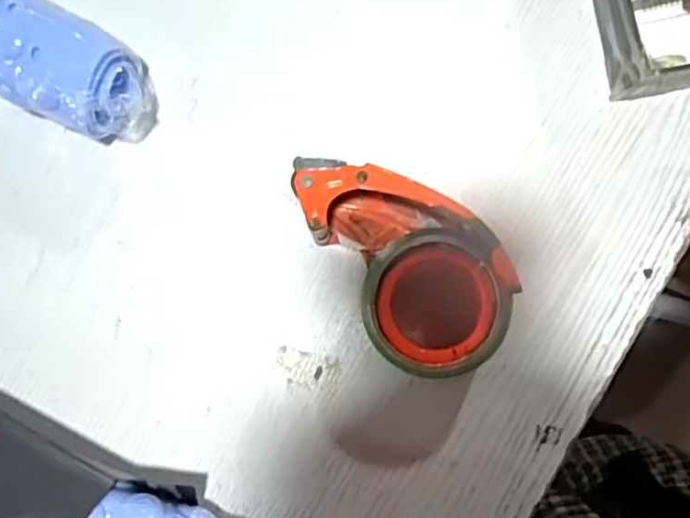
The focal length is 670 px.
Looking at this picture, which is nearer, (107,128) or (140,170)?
(107,128)

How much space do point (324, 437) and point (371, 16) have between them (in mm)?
293

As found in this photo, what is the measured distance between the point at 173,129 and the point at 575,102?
27.5 cm

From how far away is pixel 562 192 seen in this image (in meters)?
0.45

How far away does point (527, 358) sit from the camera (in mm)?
444

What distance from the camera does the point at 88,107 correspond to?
0.42 meters

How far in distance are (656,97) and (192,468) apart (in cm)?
40.0

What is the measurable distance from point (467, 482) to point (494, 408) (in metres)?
0.05

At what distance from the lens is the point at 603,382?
1.439 feet

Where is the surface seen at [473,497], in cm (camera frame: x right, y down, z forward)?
(8.5, 16.0, 44.0)

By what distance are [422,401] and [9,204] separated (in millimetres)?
330

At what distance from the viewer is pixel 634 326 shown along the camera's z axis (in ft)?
1.44

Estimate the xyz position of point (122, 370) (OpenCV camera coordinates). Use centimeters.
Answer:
(-16.0, 8.0, 46.4)

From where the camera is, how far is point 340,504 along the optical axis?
44.8cm

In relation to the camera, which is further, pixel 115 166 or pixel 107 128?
pixel 115 166

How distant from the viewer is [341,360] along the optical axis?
45.5 cm

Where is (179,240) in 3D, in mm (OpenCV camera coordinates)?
(-120, -12, 473)

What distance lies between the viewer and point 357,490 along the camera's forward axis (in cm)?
44.8

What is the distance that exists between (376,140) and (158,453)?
0.27 meters

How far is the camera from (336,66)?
0.47 meters
